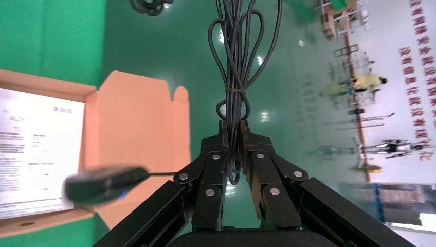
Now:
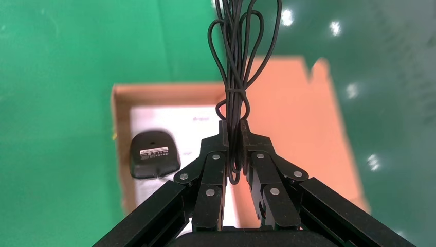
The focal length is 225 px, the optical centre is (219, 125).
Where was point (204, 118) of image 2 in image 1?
[67, 109]
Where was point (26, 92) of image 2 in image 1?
out of view
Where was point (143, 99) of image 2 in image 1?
out of view
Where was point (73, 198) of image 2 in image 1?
out of view
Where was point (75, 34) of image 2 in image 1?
out of view
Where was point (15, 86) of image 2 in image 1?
out of view
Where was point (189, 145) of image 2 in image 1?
[44, 130]
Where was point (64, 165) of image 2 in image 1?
out of view
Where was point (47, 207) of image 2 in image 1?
out of view
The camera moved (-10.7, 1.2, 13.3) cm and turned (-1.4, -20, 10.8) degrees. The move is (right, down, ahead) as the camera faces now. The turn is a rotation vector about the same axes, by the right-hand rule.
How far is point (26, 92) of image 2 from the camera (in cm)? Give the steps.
In image 1: out of view, so can't triangulate
Depth: about 27.0 cm
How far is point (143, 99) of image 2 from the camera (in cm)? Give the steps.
In image 1: out of view, so can't triangulate
Depth: about 32.4 cm
